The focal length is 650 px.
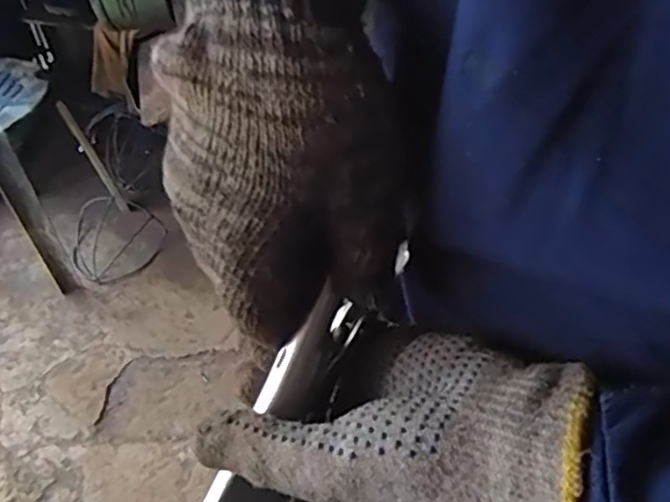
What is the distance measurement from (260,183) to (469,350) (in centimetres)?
10.7

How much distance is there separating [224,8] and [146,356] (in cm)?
124.8

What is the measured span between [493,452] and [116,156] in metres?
1.663

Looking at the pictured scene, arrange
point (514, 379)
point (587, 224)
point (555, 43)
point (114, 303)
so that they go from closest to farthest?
point (555, 43)
point (587, 224)
point (514, 379)
point (114, 303)

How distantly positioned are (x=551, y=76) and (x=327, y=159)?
7.5 centimetres

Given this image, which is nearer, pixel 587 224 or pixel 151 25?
pixel 587 224

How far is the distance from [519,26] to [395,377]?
151 mm

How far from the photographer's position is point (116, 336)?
1.407 m

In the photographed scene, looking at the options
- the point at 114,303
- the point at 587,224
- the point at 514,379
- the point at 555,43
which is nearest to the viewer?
the point at 555,43

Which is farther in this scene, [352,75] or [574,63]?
[352,75]

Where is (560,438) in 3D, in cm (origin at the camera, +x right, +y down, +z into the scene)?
(7.6, 6.3, 22.0)

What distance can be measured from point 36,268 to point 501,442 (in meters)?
1.572

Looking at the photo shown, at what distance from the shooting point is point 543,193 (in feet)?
0.710

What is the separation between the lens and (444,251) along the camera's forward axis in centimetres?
25.9

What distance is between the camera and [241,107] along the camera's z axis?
0.220 meters

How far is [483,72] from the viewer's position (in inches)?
8.01

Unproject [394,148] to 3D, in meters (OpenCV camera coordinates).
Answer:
(0.021, -0.036, 0.230)

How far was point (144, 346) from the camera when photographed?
139.1cm

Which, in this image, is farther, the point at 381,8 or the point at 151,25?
the point at 151,25

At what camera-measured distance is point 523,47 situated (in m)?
0.194

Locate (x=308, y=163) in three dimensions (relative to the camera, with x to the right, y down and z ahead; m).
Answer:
(-0.009, -0.030, 0.221)

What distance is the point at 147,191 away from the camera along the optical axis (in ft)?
5.693

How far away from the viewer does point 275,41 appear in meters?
0.215
